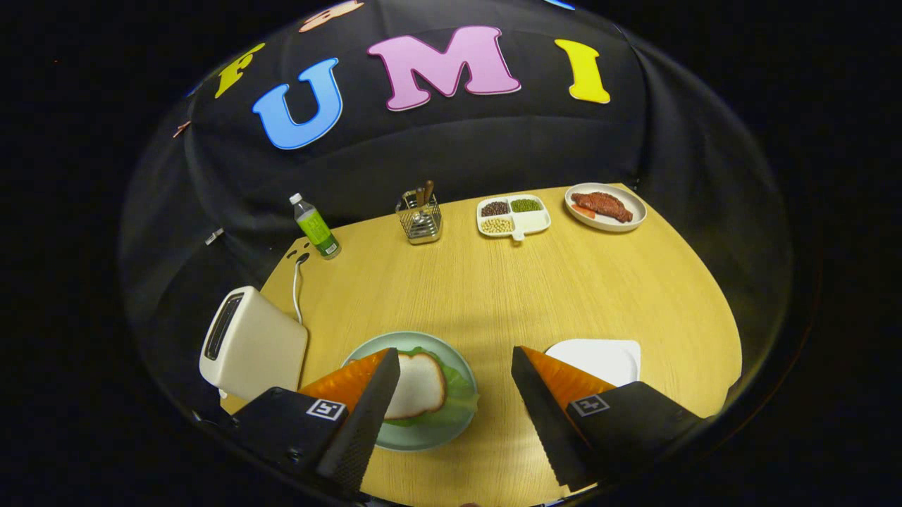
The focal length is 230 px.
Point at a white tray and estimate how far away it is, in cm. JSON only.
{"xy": [530, 220], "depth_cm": 45.7}
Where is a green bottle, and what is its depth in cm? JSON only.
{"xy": [308, 219], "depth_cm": 48.2}
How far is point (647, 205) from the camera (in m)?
0.439
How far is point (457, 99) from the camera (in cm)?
44.9
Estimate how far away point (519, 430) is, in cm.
18.6
